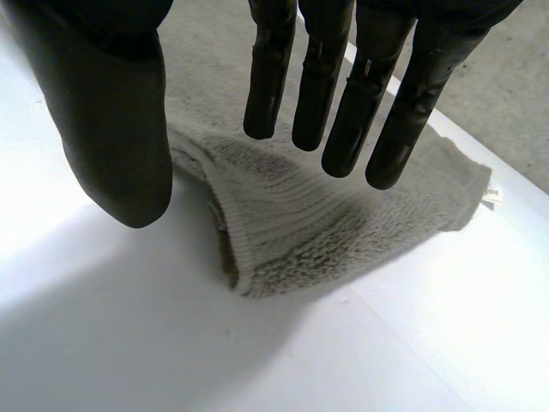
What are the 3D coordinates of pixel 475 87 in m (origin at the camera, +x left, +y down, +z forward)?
(-0.342, -0.194, 0.561)

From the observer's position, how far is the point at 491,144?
1.884 feet

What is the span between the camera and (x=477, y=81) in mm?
558

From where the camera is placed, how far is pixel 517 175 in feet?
1.791

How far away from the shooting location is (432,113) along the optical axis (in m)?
0.582

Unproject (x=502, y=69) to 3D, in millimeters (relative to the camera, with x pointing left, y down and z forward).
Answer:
(-368, -214, 533)

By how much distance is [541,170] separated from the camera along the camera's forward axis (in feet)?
1.786

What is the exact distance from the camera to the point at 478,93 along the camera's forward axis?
0.562m

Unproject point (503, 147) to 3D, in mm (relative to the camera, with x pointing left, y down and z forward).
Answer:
(-392, -94, 565)

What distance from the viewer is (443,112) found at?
60.1cm

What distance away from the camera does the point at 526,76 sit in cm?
52.0

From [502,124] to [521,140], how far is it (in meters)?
0.040

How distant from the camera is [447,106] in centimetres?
59.3
